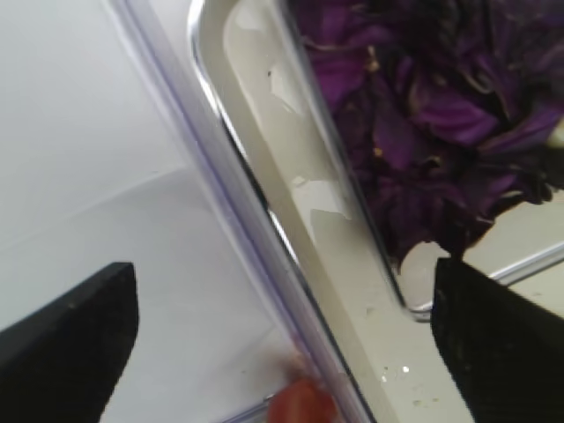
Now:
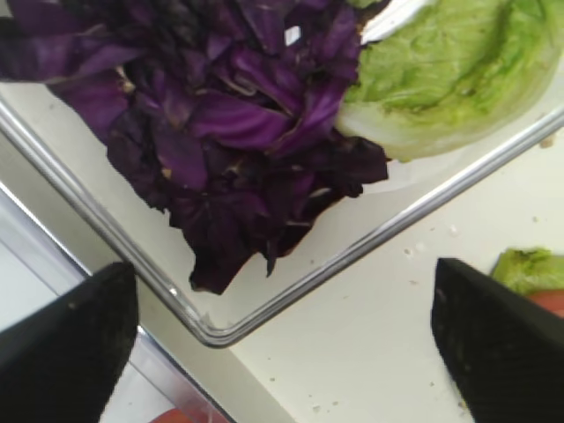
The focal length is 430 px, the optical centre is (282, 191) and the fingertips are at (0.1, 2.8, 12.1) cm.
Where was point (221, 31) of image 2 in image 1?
[470, 31]
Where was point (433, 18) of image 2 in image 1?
out of view
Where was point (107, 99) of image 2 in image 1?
[349, 74]
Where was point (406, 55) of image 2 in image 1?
out of view
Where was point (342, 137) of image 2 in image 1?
[553, 147]
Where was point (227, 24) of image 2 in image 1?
[477, 26]
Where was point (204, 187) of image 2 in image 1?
[405, 171]
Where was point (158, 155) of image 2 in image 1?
[373, 135]
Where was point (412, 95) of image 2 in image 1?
out of view
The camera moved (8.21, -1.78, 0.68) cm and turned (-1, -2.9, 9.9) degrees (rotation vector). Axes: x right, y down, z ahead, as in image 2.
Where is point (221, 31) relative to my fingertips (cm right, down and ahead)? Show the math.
Match in image 1: (470, 31)
Lens distortion: small
Without the rotation = (470, 31) rotated by (1, 2.9, -9.9) degrees = (466, -14)
Parallax in x = 466 - 221 = 245 px
Pixels from centre = 466 - 282 = 184 px
Depth = (focal length * move right - pixels from centre * move ahead) / parallax = (430 * 8.21 - 184 * 0.68) / 245 = (3530.3 - 125.12) / 245 = 3405.18 / 245 = 13.9 cm
Right of the camera = (x - centre x) * depth / focal length = (221 - 282) * 13.9 / 430 = -2.0 cm
Down from the camera = (y - centre y) * depth / focal length = (31 - 191) * 13.9 / 430 = -5.2 cm
From the fingertips = (right, down, depth) - fingertips = (-2.0, -5.2, 13.9) - (0.1, 2.8, 12.1) = (-2.1, -8.0, 1.8) cm
Would closing now pinch that exact spot? no
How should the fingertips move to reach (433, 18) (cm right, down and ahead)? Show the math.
Match in image 1: out of view, so can't triangulate
Estimated depth ≈ 15.5 cm
Right of the camera ≈ 5.3 cm
Down from the camera ≈ -6.1 cm
From the fingertips = (right, down, depth) - fingertips = (5.3, -6.1, 15.5) - (0.1, 2.8, 12.1) = (5.2, -8.9, 3.4) cm
Would closing now pinch that exact spot? no
